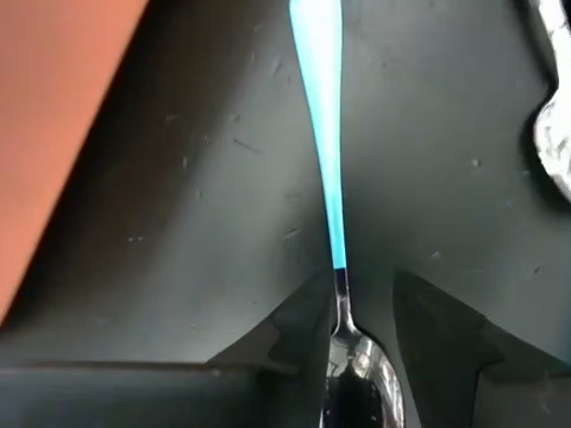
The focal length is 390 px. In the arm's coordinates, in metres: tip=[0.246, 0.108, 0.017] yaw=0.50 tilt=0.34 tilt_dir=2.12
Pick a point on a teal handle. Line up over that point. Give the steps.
Teal handle: at (317, 54)
Where the gripper would land: (354, 269)
Offset right in the image ≈ -0.012 m
Offset up in the image ≈ 0.077 m
Image right, in the arm's axes = (cos(yaw), sin(yaw)) = (cos(0.50), sin(0.50)) = (0.878, 0.479)
Image up, in the arm's axes = (-sin(yaw), cos(yaw)) = (-0.479, 0.878)
Move = offset right × image right + offset up × image up = -0.012 × (0.878, 0.479) + 0.077 × (-0.479, 0.878) = (-0.047, 0.062) m
New position = tip + move = (0.246, 0.108) + (-0.047, 0.062) = (0.199, 0.170) m
Distance to move = √((-0.047)² + 0.062²) = 0.078 m
Already lined up (within 0.02 m)? 0.078 ≥ 0.02, so no
